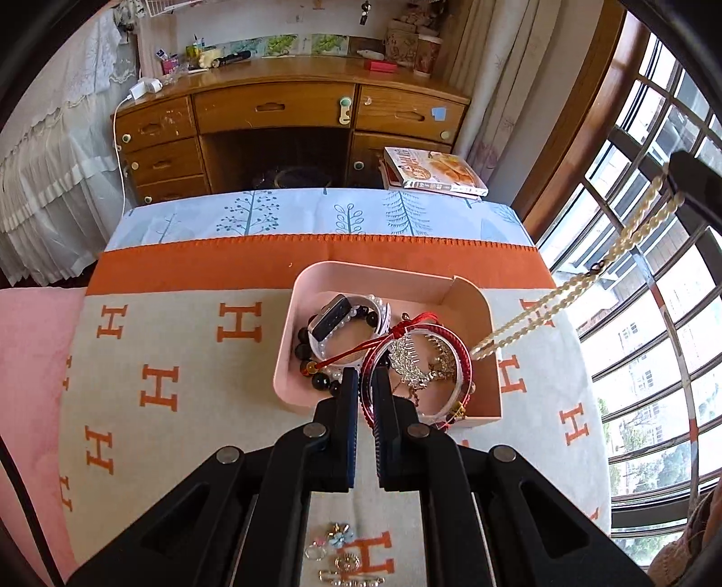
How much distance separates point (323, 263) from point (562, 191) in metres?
0.76

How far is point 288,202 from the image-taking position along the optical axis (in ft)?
1.14

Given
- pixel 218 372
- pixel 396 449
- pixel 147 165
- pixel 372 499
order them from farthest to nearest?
pixel 147 165 > pixel 218 372 > pixel 372 499 > pixel 396 449

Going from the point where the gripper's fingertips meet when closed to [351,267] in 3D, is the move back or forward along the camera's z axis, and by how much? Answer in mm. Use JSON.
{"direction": "forward", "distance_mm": 116}

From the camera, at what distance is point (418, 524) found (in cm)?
17.6

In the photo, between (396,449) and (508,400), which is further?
(508,400)

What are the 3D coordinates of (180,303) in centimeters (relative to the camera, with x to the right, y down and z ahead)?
(-19.1, -0.4, 25.2)

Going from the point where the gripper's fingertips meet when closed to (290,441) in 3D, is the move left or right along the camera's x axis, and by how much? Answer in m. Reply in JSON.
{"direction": "left", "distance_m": 0.019}

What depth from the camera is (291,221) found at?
33.0 cm

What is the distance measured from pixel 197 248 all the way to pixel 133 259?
10.1 cm

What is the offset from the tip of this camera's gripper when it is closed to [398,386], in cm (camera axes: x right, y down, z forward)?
(3.3, 3.3, 9.8)

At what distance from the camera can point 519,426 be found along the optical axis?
0.23m

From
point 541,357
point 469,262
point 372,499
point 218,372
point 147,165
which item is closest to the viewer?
point 372,499

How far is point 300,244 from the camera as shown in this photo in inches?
12.12

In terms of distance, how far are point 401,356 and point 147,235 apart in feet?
1.20

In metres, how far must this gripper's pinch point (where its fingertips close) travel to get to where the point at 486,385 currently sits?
0.14

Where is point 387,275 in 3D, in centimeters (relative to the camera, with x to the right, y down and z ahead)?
(2.6, -2.9, 25.2)

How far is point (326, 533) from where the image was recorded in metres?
0.17

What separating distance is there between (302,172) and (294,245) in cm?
95.1

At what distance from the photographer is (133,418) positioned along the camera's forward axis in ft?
0.60

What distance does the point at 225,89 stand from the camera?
1.772ft

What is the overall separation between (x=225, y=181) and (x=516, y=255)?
102.7 centimetres

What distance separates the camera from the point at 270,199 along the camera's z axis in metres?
0.35

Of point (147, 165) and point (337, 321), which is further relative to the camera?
point (147, 165)

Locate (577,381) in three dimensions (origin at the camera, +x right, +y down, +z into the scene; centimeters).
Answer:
(27.4, 9.4, 25.9)

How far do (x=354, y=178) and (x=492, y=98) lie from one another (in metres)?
0.54

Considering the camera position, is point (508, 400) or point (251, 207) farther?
point (251, 207)
